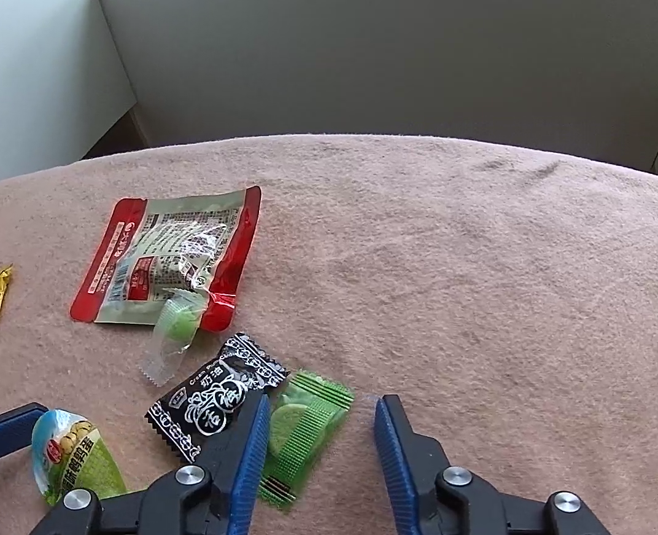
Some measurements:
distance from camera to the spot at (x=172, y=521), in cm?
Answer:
5.7 cm
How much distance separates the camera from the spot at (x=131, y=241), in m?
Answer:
0.186 m
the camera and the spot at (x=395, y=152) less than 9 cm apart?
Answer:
no
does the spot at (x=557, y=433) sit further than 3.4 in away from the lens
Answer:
yes
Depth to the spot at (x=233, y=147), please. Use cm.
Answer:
23.8 cm
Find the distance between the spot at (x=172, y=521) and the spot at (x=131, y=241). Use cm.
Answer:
16.4 cm
